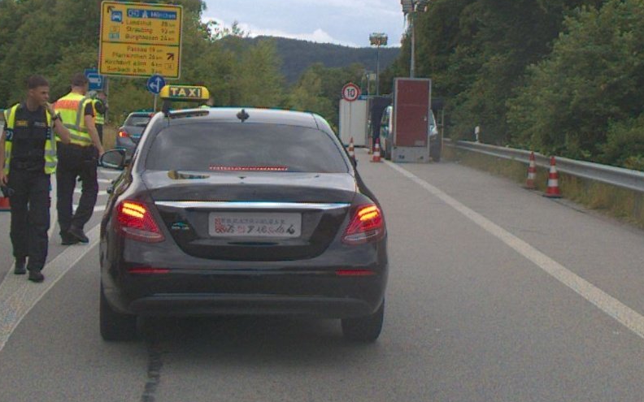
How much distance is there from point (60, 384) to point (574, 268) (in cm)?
713

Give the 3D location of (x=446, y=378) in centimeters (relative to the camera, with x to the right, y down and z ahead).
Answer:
(71, 97, 761)

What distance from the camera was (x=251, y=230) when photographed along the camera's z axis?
25.5ft

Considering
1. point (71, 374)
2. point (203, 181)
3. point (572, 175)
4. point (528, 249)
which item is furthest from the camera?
point (572, 175)

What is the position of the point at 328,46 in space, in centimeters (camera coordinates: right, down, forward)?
(21, -495, 4391)

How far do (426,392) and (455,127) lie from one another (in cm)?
4338

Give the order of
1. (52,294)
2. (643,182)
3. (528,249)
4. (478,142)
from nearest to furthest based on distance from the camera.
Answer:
(52,294) → (528,249) → (643,182) → (478,142)

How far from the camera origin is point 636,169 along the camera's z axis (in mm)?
22301

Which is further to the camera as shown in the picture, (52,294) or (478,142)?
(478,142)

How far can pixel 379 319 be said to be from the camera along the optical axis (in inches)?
332

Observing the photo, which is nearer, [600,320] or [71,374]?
[71,374]

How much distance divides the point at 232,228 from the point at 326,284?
0.63 meters

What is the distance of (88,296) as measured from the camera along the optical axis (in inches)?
413

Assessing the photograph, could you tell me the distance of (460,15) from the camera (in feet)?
202

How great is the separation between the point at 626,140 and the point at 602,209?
3.43 m

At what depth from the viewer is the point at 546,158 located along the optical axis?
28.6 m

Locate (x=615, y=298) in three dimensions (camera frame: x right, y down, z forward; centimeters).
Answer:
(245, 77, 1108)

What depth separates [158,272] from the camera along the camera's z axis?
297 inches

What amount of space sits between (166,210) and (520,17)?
130 ft

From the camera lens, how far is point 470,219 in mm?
18975

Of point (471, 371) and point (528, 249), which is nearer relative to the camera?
point (471, 371)

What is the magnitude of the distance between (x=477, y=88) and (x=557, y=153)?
30502 mm

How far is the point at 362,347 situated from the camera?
8.11 meters
